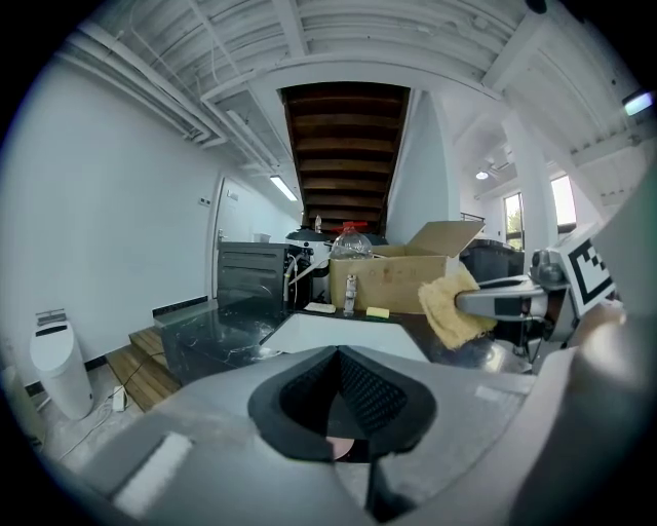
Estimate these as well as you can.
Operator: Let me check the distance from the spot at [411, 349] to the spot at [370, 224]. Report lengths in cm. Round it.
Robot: 241 centimeters
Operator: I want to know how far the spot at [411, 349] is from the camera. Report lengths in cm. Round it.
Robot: 40 centimeters
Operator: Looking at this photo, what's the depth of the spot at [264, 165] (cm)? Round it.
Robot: 236 centimeters
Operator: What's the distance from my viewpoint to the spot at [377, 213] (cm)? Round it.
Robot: 240 centimeters
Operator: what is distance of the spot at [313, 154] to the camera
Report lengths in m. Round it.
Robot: 1.71 meters
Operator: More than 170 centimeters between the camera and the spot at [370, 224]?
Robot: yes
